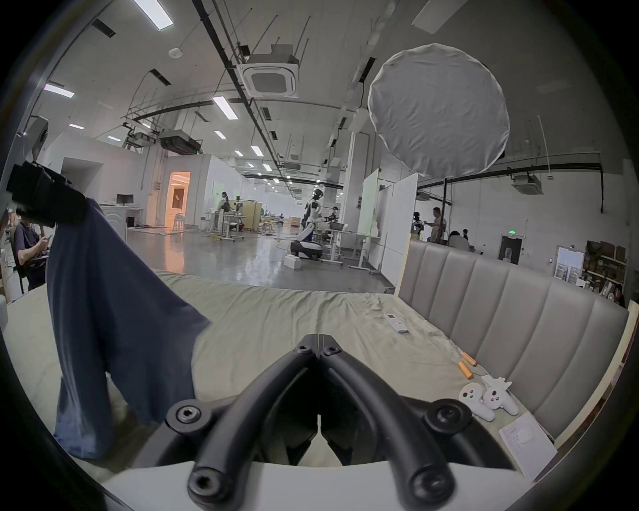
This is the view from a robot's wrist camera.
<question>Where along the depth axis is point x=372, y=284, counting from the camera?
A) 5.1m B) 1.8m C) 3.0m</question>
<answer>C)</answer>
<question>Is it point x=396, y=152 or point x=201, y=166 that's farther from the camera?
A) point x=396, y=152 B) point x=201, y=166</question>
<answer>B)</answer>
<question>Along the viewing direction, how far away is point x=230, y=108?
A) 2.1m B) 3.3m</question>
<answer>B)</answer>
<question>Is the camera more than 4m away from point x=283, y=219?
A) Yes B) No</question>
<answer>A)</answer>
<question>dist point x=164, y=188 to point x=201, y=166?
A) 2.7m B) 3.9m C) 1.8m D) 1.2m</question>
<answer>C)</answer>
